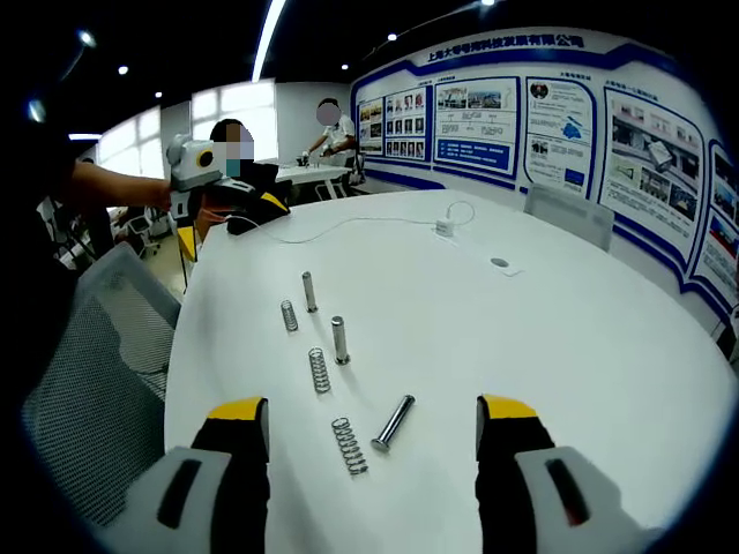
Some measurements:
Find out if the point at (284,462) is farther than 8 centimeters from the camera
yes
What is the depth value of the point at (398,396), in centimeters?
approx. 21.5 centimeters
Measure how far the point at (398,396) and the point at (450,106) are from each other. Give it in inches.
approx. 117.0 inches
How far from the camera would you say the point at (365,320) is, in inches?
approx. 12.3 inches
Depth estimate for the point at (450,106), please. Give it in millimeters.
approx. 2111 millimeters
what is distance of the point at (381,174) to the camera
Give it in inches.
approx. 152.0 inches
